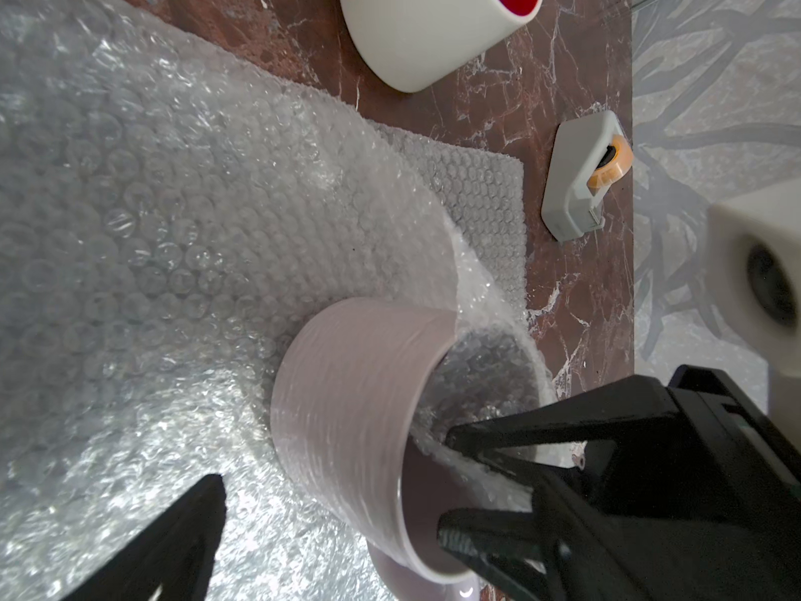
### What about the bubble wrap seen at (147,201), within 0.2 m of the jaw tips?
yes

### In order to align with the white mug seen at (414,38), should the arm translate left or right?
right

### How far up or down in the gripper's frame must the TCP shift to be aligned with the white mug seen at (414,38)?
122 mm up

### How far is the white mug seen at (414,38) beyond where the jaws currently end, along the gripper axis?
roughly 152 mm

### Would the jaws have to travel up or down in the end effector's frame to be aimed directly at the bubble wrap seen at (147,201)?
up

